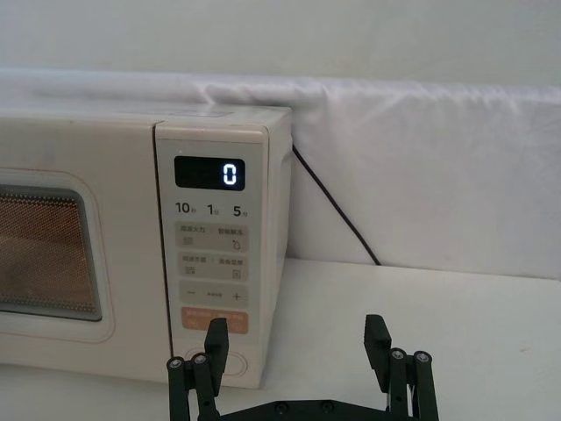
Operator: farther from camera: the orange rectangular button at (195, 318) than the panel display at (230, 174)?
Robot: yes
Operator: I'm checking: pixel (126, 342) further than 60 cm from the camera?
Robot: no
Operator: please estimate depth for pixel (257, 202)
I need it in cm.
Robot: 26.2 cm
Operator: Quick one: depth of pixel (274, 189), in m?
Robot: 0.307 m
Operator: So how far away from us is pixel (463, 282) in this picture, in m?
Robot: 0.563 m
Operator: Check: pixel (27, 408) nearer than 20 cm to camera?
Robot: no
